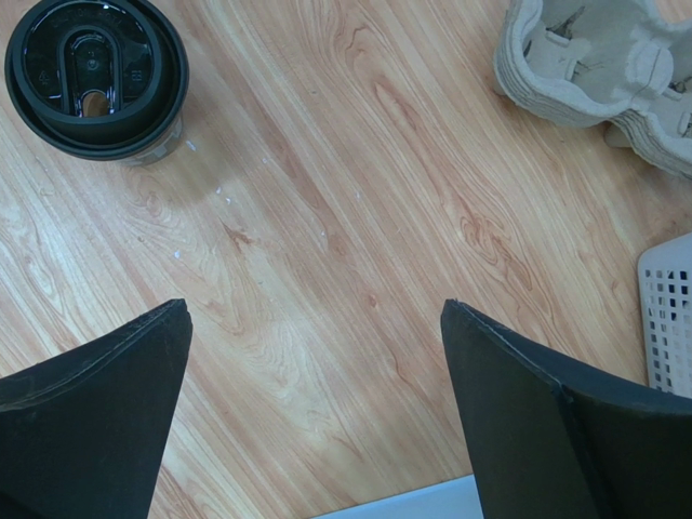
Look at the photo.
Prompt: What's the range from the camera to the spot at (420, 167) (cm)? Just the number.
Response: 36.9

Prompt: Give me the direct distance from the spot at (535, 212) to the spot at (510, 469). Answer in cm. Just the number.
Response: 32.5

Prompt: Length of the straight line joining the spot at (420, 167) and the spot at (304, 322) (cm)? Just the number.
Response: 15.1

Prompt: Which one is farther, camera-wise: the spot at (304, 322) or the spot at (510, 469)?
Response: spot at (304, 322)

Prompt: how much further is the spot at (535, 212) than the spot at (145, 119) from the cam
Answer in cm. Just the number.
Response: 16.1

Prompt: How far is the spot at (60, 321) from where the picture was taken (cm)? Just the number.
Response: 31.1

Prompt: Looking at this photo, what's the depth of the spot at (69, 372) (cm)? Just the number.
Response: 8.5

